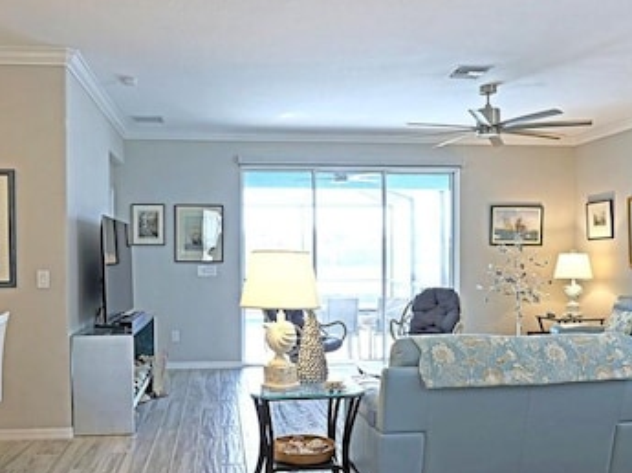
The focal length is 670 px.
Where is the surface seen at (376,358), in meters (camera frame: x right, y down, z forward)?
(0.71, 1.45, 7.98)

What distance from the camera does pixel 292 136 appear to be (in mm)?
7619

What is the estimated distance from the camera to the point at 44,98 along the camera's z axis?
452 centimetres

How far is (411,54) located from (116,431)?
330 cm

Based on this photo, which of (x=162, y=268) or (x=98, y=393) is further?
(x=162, y=268)

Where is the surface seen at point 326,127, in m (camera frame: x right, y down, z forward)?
(0.11, -1.17, 7.30)

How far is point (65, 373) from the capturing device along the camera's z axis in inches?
178

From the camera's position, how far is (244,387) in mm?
6369

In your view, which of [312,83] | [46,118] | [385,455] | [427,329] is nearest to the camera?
[385,455]

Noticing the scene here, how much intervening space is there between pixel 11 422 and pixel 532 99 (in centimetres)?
497

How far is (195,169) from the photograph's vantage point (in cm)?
750

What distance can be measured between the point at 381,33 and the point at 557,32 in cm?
107

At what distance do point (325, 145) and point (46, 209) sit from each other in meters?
3.86

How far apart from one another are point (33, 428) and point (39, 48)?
8.37 ft

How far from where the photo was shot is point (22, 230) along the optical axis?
4.48 metres

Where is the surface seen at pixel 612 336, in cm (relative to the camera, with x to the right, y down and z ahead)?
(154, 52, 356)

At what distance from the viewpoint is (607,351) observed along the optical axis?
346 centimetres

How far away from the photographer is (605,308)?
24.6ft

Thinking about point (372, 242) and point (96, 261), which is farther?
point (372, 242)

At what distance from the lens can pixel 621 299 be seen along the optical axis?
6.76m

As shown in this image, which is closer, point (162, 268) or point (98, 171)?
point (98, 171)

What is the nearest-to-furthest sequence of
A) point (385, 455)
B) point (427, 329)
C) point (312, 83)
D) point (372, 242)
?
1. point (385, 455)
2. point (312, 83)
3. point (427, 329)
4. point (372, 242)

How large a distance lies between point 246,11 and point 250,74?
4.41 feet
